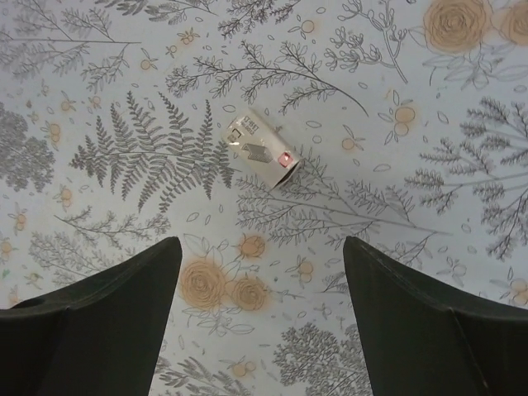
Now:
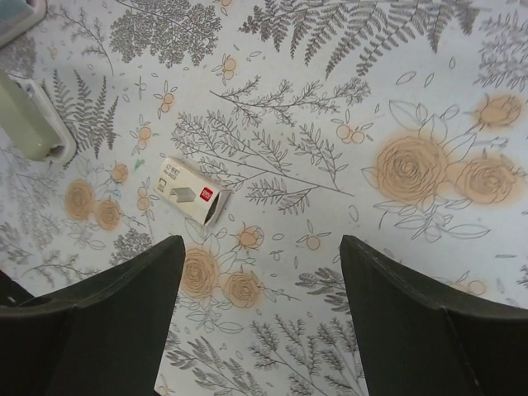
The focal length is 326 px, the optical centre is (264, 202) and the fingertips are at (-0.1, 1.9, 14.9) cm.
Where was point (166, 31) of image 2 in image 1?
[9, 158]
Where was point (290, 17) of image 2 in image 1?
[107, 159]
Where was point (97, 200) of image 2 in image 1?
out of view
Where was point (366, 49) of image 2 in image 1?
[164, 191]
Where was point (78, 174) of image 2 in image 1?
out of view
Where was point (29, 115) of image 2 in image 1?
out of view
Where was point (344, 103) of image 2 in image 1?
[153, 233]
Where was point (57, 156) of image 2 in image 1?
out of view
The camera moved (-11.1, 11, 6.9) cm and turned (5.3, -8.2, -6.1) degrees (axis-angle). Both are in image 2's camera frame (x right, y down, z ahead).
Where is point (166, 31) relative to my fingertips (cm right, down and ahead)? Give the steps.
Same point in image 1: (9, 158)
Lens distortion: small
Without the rotation = (9, 158) rotated by (-5.3, 8.2, 6.1) degrees = (83, 169)
Disparity in y = 169 - 31 = 138 px
Pixels from centre = 169 - 202 = -33 px
Depth = (focal length · move down - pixels from centre · move ahead) / disparity = (326 · 11 - (-33) · 6.9) / 138 = (3586 - (-227.7)) / 138 = 3813.7 / 138 = 27.6 cm
Right of the camera ≈ -8.5 cm
Down from the camera ≈ -14.5 cm
From the fingertips = (right, down, depth) - fingertips = (-8.5, -14.5, 27.6) - (-0.1, 1.9, 14.9) = (-8.4, -16.4, 12.7) cm
Is that point where the fingertips would close? no
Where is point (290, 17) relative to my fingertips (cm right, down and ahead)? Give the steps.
Same point in image 1: (107, 159)
Lens distortion: small
Without the rotation = (107, 159) rotated by (-5.3, 8.2, 6.1) degrees = (166, 178)
Disparity in y = 178 - 17 = 161 px
Pixels from centre = 178 - 202 = -24 px
Depth = (focal length · move down - pixels from centre · move ahead) / disparity = (326 · 11 - (-24) · 6.9) / 161 = (3586 - (-165.6)) / 161 = 3751.6 / 161 = 23.3 cm
Right of the camera = (x - centre x) · depth / focal length = (290 - 264) · 23.3 / 326 = 1.9 cm
Down from the camera = (y - centre y) · depth / focal length = (17 - 202) · 23.3 / 326 = -13.2 cm
From the fingertips = (right, down, depth) - fingertips = (1.9, -13.2, 23.3) - (-0.1, 1.9, 14.9) = (2.0, -15.1, 8.4) cm
Is that point where the fingertips would close? no
